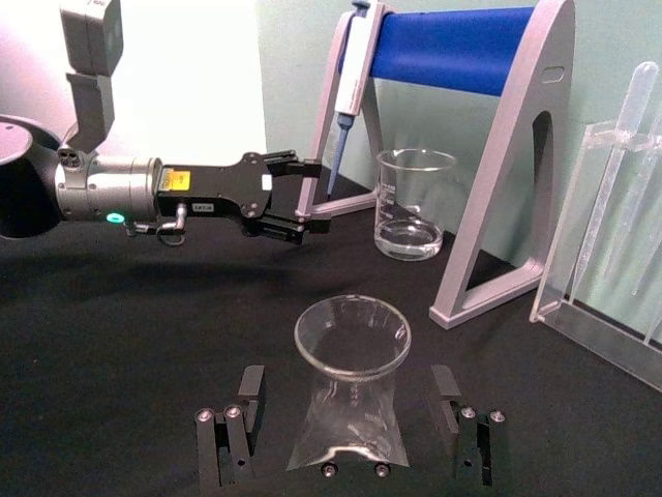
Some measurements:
Operator: Is distance camera to the spot at pixel [658, 323] smaller than 60 cm? True or false?
Robot: True.
Operator: Give an estimate of the distance between the spot at pixel [658, 323] and the spot at pixel [206, 44]. (Unit: centimeters)
Robot: ~97.8 cm.
Operator: How far off is the spot at pixel [44, 96] from whoever took this picture, in centimeters?
Robot: ~85.6 cm.
Operator: Relative to the spot at pixel [103, 51], how far back does the spot at pixel [120, 400] sit, in centimeters?
Robot: ~6.1 cm.
Operator: Which is at a greater distance from the camera, the spot at pixel [393, 223] or the spot at pixel [206, 44]?
Robot: The spot at pixel [206, 44].
